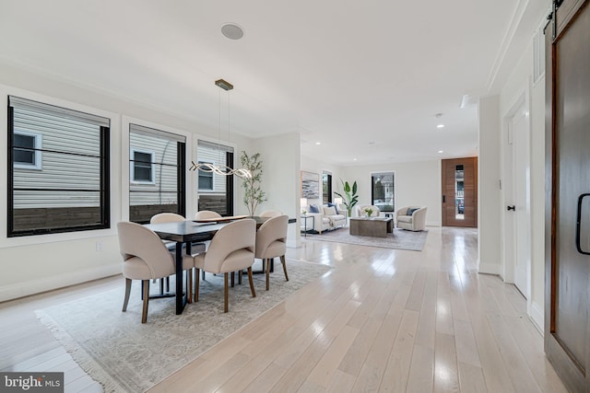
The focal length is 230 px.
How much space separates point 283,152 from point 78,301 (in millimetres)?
3978

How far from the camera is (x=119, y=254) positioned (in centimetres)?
333

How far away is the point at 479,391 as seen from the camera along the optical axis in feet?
4.20

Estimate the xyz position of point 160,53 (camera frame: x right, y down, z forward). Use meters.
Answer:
(-1.37, -1.46, 2.40)

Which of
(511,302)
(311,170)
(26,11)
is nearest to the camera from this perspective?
(26,11)

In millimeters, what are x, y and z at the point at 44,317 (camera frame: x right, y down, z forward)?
(-2248, 1093, 2105)

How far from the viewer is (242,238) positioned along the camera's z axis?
2.38 metres

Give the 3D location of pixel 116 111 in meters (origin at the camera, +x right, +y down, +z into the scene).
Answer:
(-2.53, -1.20, 3.32)

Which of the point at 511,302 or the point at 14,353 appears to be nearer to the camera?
the point at 14,353

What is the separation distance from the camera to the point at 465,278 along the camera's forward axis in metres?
3.12

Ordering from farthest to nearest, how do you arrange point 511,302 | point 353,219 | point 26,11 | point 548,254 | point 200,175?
point 353,219
point 200,175
point 511,302
point 26,11
point 548,254

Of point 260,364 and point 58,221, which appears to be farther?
point 58,221

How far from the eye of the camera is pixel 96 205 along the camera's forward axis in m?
3.23

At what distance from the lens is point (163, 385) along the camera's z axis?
135 cm

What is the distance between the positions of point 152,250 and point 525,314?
3.43 m

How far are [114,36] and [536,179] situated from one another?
12.8ft

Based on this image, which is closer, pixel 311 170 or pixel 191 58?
pixel 191 58

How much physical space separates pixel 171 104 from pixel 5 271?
9.20 ft

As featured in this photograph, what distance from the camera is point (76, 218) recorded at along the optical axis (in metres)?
3.07

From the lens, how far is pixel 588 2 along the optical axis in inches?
44.3

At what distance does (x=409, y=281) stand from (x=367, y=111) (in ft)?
9.03

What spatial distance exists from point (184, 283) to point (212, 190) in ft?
7.45

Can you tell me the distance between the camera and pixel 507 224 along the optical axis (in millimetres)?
2979
